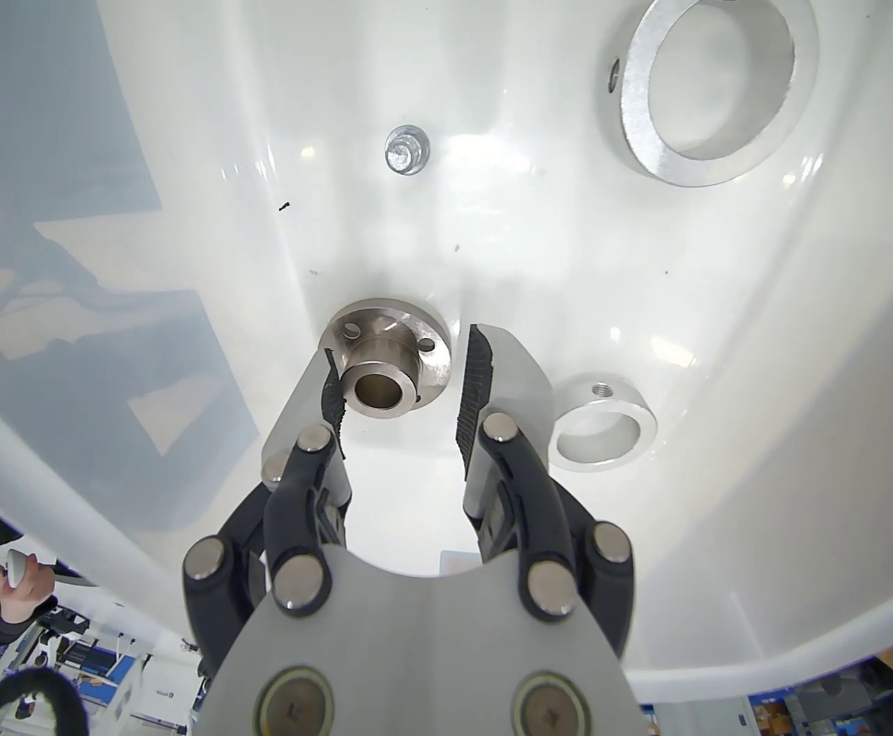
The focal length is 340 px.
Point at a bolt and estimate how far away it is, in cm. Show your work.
Pixel: (406, 149)
Edges: (384, 150), (429, 150)
Span in the image = 429 - 384 = 45 px
Actual span ≈ 1.3 cm
Distance = focal length × actual span / span in the image = 340 × 1.3 / 45 = 9.8 cm
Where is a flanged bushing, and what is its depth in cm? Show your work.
Pixel: (420, 333)
Edges: (362, 301), (417, 408)
Span in the image = √((417 - 362)² + (408 - 301)²) = 120 px
Actual span ≈ 4.6 cm
Distance = focal length × actual span / span in the image = 340 × 4.6 / 120 = 13.0 cm
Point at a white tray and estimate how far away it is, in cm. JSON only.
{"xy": [698, 291], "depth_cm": 11.7}
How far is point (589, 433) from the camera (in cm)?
16.9
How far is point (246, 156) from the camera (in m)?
0.102
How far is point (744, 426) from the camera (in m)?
0.159
